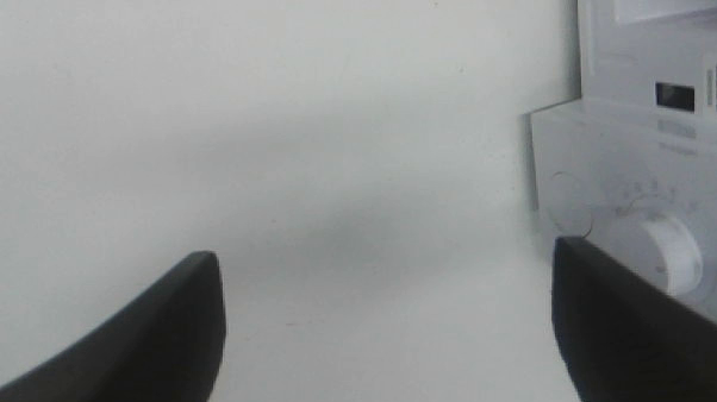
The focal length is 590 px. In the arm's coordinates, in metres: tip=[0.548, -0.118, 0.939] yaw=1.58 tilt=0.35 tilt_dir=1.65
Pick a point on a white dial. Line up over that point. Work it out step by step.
White dial: at (666, 252)
Going straight down, the gripper lands at: (238, 70)
Error right in the picture ≈ 0.144 m
Error up in the picture ≈ -0.053 m
Picture right, in the arm's axes = (cos(yaw), sin(yaw)) = (cos(1.58), sin(1.58)) = (-0.009, 1.000)
Picture up, in the arm's axes = (-sin(yaw), cos(yaw)) = (-1.000, -0.009)
Move = error right * picture right + error up * picture up = 0.144 * (-0.009, 1.000) + (-0.053) * (-1.000, -0.009) = (0.052, 0.144) m
Goal = tip + move = (0.548, -0.118) + (0.052, 0.144) = (0.600, 0.026) m
Length of the move = sqrt(0.052^2 + 0.144^2) = 0.153 m
Already lined up (within 0.02 m)? 0.153 >= 0.02, so no
